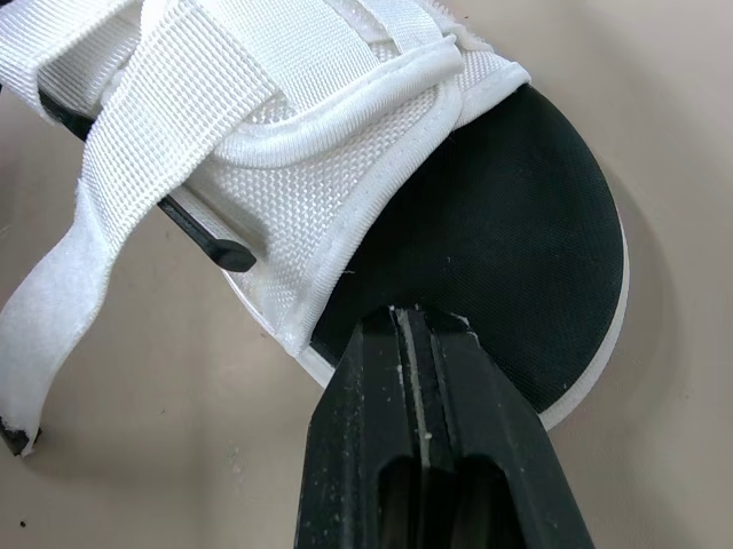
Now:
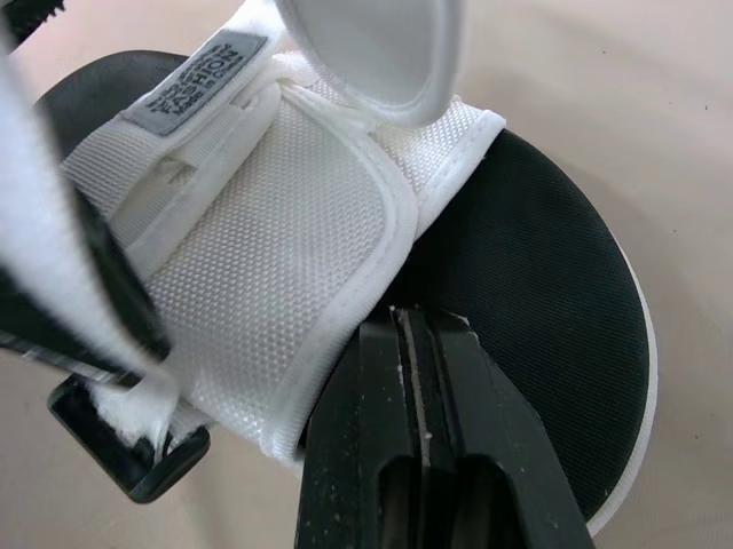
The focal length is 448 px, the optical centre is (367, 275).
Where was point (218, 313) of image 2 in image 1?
moved
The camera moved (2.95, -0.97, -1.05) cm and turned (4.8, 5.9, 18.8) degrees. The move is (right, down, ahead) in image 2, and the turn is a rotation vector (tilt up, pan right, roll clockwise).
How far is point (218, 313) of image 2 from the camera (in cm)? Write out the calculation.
Match in image 1: it moved, so can't triangulate
Depth ≈ 9.0 cm
